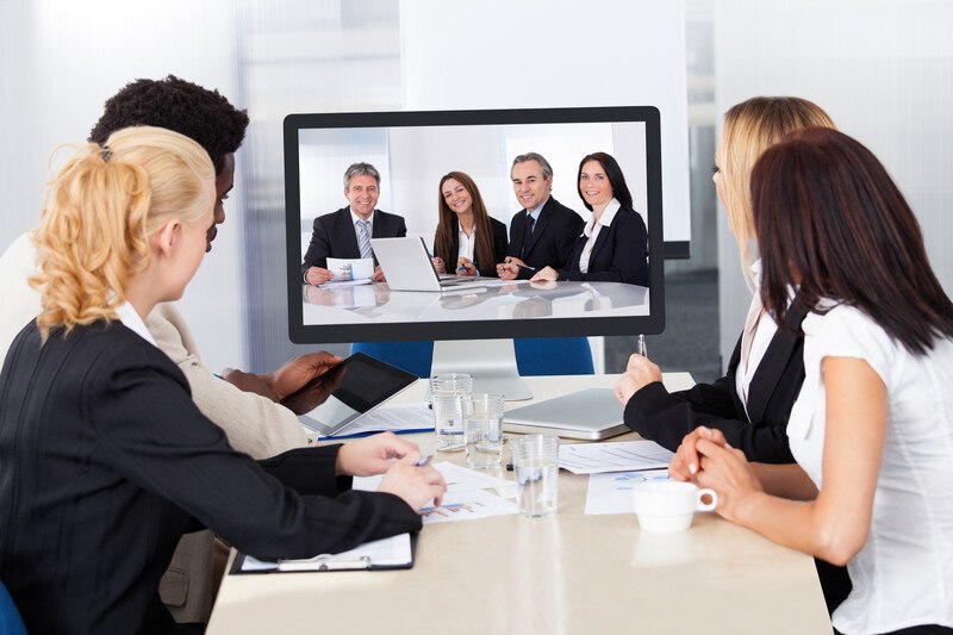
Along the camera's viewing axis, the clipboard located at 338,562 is 2128 millimeters out.
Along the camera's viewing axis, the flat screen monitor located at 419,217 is 2831 millimeters out.
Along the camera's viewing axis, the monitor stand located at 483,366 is 3009 millimeters out.
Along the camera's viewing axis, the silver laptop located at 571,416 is 2775 millimeters out.
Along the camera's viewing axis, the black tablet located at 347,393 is 2869 millimeters out.
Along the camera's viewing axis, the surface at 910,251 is 2203 millimeters out.
